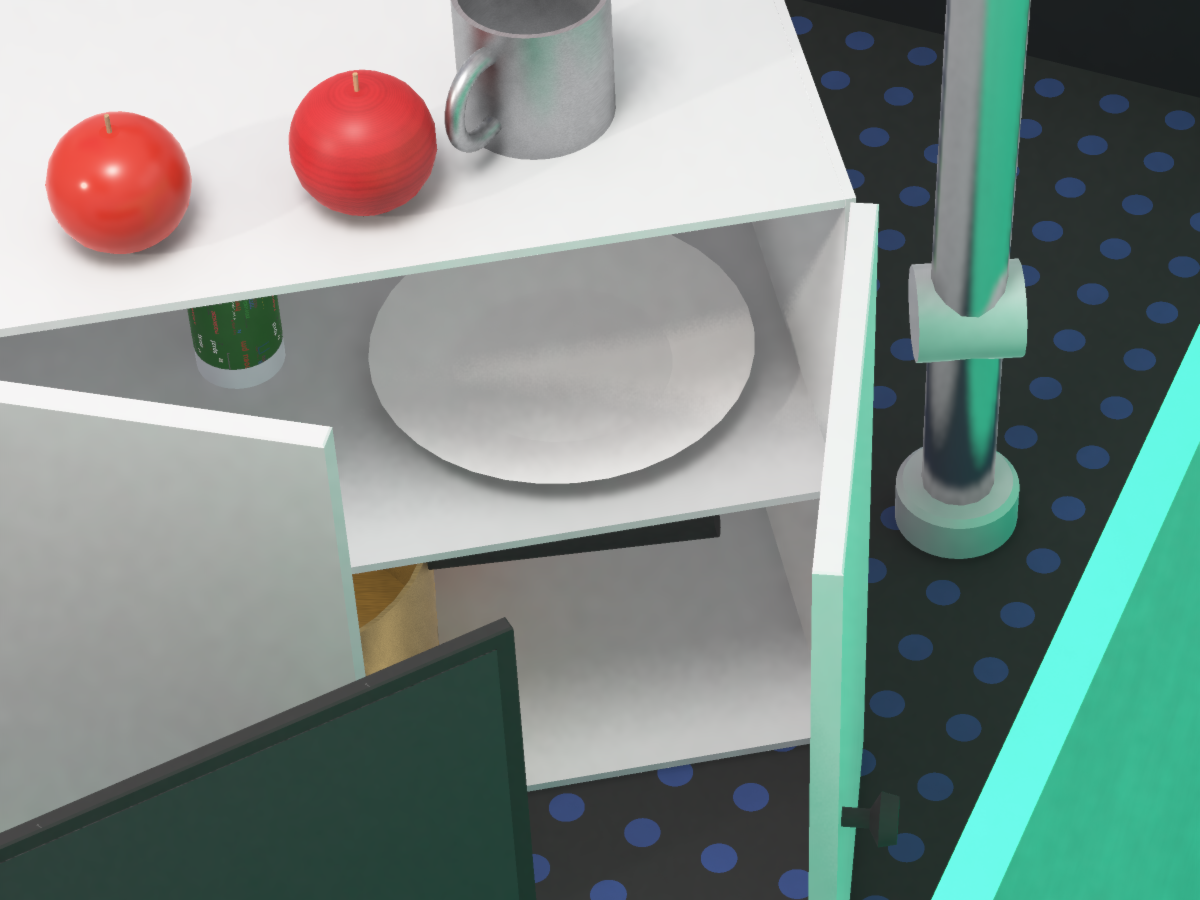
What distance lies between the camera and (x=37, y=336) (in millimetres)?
1939

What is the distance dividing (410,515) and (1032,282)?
59.5 cm

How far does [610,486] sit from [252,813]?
17.27 inches

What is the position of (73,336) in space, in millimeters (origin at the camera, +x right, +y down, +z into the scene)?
(-301, -65, 1938)

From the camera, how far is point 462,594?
2.068 meters

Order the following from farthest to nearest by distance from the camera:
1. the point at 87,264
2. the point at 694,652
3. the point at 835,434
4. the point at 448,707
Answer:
the point at 694,652 → the point at 87,264 → the point at 835,434 → the point at 448,707

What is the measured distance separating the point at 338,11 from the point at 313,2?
0.016 metres

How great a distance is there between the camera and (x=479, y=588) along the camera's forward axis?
207.1 cm

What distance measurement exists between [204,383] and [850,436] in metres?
0.480

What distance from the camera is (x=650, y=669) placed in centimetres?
202.1

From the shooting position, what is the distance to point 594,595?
6.770 feet

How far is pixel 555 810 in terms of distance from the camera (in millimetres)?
1958

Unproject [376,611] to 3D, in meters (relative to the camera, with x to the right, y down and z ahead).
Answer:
(-0.136, 0.098, 2.056)

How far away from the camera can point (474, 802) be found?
5.004ft

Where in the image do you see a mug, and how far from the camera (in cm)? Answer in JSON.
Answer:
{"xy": [531, 76], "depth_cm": 167.4}

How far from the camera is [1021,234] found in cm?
228.7

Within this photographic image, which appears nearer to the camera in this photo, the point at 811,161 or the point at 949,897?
the point at 949,897

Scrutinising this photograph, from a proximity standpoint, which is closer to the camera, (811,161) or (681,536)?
(811,161)
